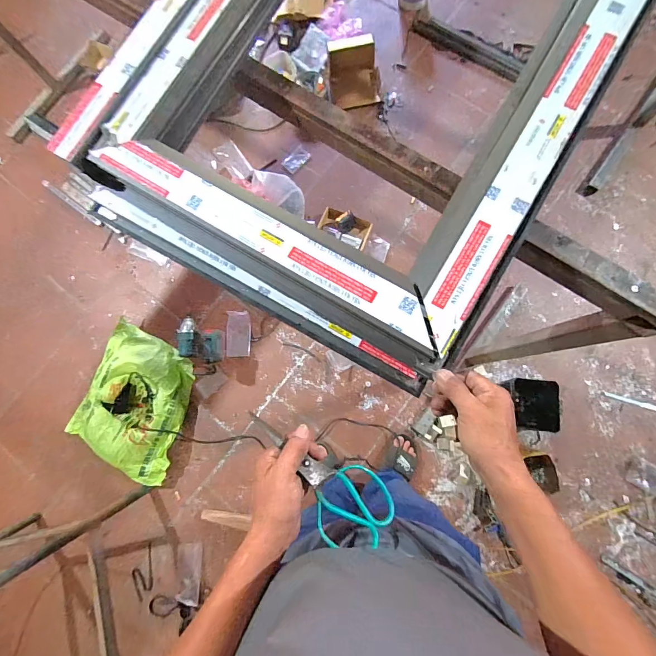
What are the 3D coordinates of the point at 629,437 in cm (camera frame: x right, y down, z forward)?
(101.5, 36.9, 122.6)

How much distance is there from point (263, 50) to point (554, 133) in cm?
161.6

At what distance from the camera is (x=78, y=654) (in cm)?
122.0

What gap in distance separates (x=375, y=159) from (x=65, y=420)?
4.783 feet

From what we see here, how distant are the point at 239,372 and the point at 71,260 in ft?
2.892

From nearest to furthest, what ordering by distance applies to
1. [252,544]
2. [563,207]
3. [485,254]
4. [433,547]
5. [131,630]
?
[252,544] < [485,254] < [433,547] < [131,630] < [563,207]

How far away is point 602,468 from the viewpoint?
121.7 cm

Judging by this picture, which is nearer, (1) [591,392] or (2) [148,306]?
(1) [591,392]

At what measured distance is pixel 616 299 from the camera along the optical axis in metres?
0.504

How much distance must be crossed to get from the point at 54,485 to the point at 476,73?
2.249 meters

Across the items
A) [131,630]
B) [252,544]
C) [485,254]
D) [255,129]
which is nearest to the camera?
[252,544]

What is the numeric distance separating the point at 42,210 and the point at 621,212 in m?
2.363

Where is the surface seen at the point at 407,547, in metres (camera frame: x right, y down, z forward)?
(0.098, 0.271, 0.450)

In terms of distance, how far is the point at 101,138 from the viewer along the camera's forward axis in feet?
1.643

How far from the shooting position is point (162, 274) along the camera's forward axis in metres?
1.467

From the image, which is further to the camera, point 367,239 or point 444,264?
point 367,239

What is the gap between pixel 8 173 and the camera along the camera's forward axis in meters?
1.644

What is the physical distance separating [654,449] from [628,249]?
701mm

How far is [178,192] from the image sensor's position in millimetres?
480

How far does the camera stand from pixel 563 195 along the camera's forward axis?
4.511 ft

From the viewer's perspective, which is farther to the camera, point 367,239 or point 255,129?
point 255,129

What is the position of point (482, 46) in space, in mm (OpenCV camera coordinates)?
(641, -1170, 1514)

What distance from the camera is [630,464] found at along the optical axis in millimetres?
1208
